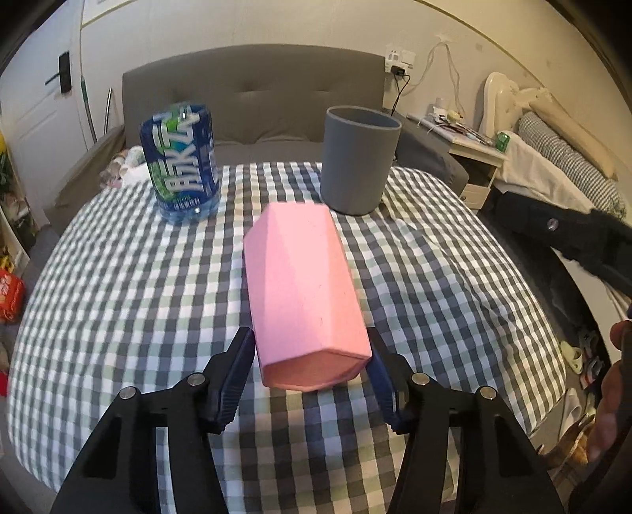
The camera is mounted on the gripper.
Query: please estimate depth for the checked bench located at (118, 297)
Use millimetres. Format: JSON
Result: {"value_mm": 160}
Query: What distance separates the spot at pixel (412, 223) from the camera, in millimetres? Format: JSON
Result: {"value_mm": 248}
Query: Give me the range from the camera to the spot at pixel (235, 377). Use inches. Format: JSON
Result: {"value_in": 3.2}
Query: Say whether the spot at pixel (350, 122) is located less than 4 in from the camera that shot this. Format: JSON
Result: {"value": false}
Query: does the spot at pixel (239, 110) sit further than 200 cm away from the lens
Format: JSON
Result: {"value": false}
